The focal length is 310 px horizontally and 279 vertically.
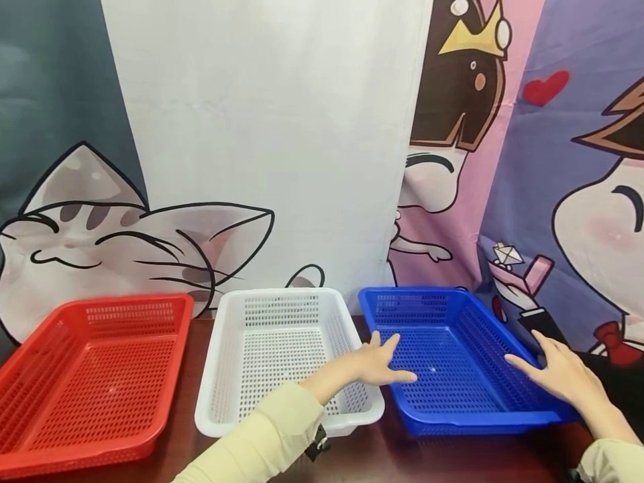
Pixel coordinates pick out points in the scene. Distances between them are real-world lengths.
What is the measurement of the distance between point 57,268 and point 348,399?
2.098 feet

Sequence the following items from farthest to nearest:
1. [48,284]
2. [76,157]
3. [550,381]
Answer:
[48,284]
[76,157]
[550,381]

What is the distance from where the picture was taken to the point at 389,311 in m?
0.763

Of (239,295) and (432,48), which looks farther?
(239,295)

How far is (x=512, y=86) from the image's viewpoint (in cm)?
59.1

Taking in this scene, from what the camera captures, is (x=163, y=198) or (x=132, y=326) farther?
(x=132, y=326)

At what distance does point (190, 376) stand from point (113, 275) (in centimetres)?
29.7

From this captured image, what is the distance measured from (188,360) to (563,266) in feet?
2.380

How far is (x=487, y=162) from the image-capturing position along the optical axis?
65.8 centimetres

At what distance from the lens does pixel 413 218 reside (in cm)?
70.4

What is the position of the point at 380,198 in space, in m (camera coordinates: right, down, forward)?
(0.118, -0.096, 0.646)

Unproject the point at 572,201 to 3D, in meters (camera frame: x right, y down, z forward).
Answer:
(0.416, -0.073, 0.547)

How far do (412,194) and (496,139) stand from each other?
0.196 m

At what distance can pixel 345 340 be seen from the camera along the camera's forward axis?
2.008ft

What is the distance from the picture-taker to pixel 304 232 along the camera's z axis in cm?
67.0

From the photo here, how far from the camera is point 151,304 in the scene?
25.92 inches

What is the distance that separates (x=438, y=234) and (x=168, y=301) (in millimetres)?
616

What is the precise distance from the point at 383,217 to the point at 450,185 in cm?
14.2

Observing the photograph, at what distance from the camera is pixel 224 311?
62.2 cm

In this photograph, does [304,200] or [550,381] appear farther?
[304,200]

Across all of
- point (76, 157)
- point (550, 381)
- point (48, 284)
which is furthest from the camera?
point (48, 284)

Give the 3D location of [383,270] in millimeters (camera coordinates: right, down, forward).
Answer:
(144, 76, 743)

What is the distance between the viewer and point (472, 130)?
0.609 meters
